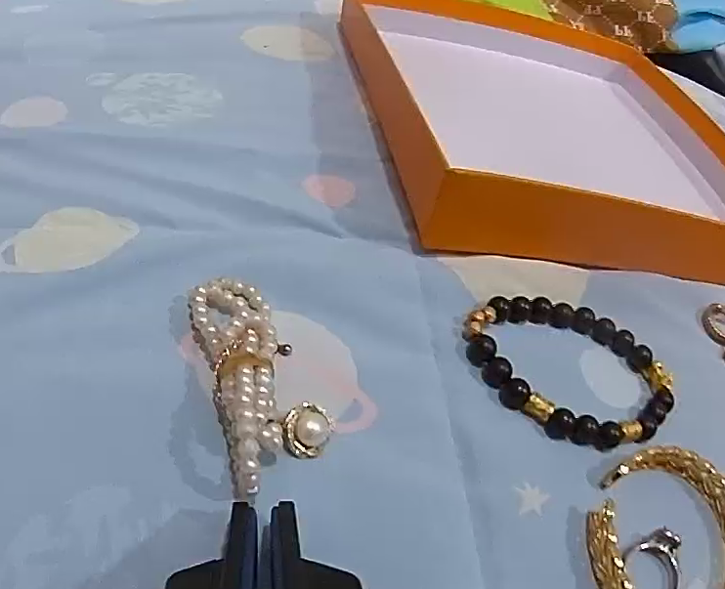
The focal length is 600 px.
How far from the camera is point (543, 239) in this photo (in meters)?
0.20

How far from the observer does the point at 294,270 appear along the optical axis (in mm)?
180

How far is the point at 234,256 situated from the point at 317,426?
0.209 feet

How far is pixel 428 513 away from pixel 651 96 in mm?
335

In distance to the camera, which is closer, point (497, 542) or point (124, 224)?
point (497, 542)

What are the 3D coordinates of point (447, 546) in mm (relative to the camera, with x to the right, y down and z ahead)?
(21, 57, 130)

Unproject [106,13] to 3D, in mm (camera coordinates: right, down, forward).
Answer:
(-141, -170, 302)

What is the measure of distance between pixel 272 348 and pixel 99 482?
56 mm

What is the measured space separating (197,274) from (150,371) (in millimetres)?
37

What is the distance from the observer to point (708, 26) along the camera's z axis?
0.51 meters

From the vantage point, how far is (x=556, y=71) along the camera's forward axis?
0.36 meters

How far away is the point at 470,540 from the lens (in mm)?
132

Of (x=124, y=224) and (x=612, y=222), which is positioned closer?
(x=124, y=224)

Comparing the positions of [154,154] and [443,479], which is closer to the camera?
[443,479]

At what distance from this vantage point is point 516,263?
0.20 m

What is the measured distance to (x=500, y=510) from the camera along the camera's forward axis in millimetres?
139

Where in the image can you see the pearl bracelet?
(237, 395)

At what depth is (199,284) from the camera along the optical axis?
0.553 ft
